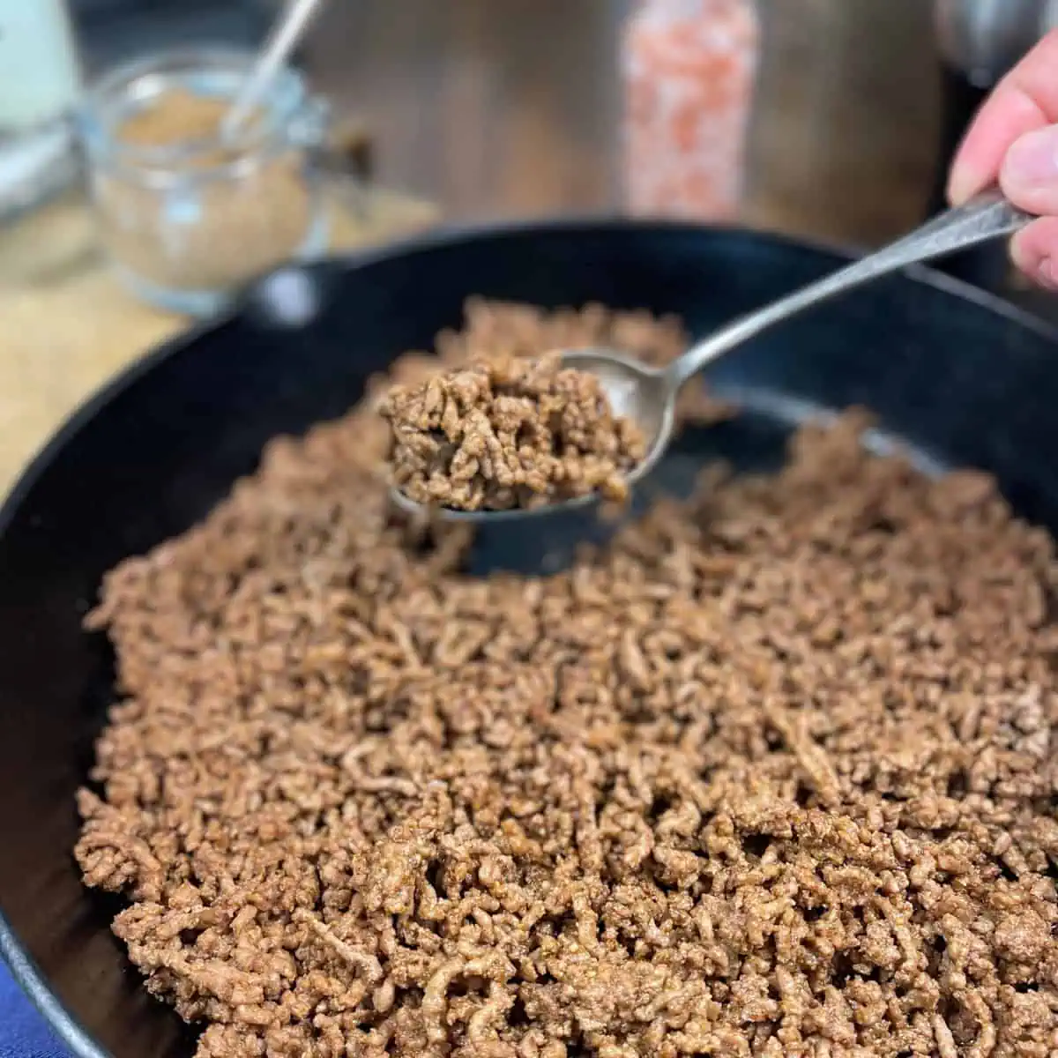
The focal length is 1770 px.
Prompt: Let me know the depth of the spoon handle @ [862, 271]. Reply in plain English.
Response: Along the camera's viewing axis, the spoon handle @ [862, 271] is 38.7cm out.

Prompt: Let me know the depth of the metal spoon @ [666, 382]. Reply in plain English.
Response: Along the camera's viewing axis, the metal spoon @ [666, 382] is 41.0cm out.

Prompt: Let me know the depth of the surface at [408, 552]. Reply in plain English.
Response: Along the camera's viewing axis, the surface at [408, 552] is 43.2cm out.

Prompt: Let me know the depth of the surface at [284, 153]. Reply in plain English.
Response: Along the camera's viewing axis, the surface at [284, 153] is 50.3cm out.

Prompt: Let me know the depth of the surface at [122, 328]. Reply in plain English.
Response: Along the camera's viewing axis, the surface at [122, 328] is 51.1cm out.

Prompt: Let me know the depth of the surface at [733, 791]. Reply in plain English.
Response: Along the camera's viewing axis, the surface at [733, 791] is 37.1cm out.

